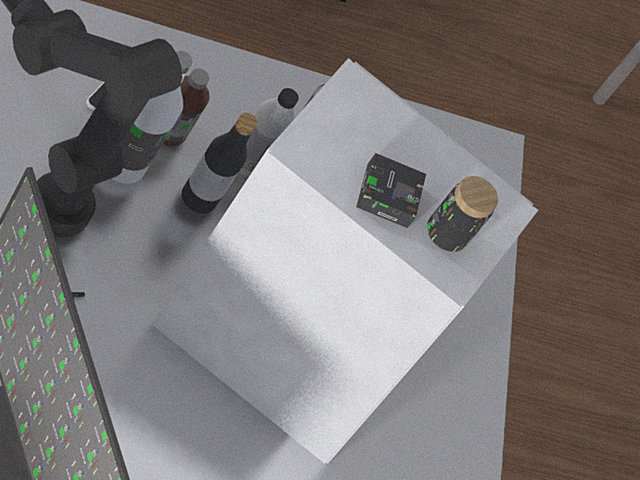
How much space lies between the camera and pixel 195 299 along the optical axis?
3836 mm

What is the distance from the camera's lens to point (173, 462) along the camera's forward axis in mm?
3840

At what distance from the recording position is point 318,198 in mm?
3527

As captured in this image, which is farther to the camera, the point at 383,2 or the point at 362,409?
the point at 383,2

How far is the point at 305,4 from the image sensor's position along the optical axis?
210.55 inches

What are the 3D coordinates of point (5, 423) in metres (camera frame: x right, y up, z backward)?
(-0.453, -0.264, -3.761)

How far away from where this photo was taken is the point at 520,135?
437.4 cm

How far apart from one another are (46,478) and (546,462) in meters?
1.64

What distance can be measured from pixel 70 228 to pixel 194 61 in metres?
0.42

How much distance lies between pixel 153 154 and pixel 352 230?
56.0 cm

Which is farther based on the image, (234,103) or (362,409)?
(234,103)

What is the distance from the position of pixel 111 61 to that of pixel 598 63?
213.1cm

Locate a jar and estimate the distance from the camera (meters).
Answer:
(462, 214), 3.471 meters

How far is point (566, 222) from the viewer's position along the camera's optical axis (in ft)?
17.44

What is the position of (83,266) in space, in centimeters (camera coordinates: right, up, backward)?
(-35.7, -4.0, -394.7)

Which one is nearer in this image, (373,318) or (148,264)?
(373,318)

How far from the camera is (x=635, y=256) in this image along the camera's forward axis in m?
5.34

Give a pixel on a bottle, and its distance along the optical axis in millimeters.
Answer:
[269, 126], 4021 millimeters

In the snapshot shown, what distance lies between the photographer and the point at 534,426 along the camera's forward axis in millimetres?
5045
